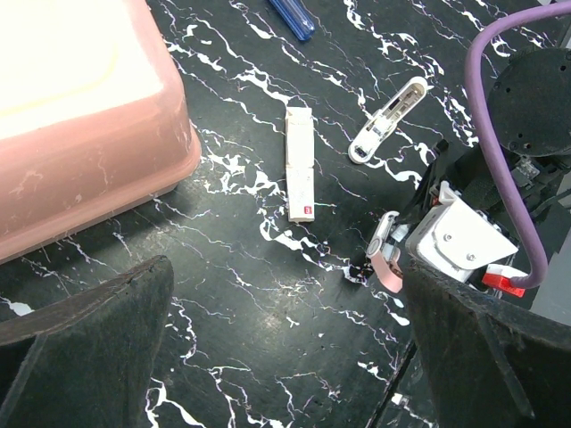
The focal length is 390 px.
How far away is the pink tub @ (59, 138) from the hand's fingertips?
About 12.1 cm from the pink tub.
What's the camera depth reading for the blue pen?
The depth is 43.8 cm.
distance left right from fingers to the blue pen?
Best guess: 1.5 cm to the right.
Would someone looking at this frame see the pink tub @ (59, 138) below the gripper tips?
No.
